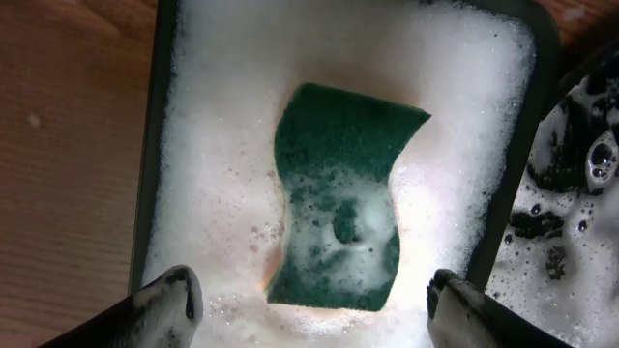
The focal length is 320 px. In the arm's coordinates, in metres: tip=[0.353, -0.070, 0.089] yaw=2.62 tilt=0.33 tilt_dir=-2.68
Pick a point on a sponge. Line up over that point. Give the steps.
Sponge: pixel (338, 174)
Where the gripper would land: (286, 217)
Error right in the image ≈ 0.026 m
Error up in the image ≈ 0.023 m
Image right, in the arm's axes = (cos(yaw), sin(yaw)) = (cos(2.62), sin(2.62)) = (-0.867, 0.498)
Image up, in the arm's axes = (-sin(yaw), cos(yaw)) = (-0.498, -0.867)
Move = error right × image right + error up × image up = 0.026 × (-0.867, 0.498) + 0.023 × (-0.498, -0.867) = (-0.034, -0.007) m
New position = tip + move = (0.353, -0.070) + (-0.034, -0.007) = (0.319, -0.077) m
Length of the move = √((-0.034)² + (-0.007)²) = 0.035 m
Already lined up (within 0.02 m)? 0.035 ≥ 0.02, so no
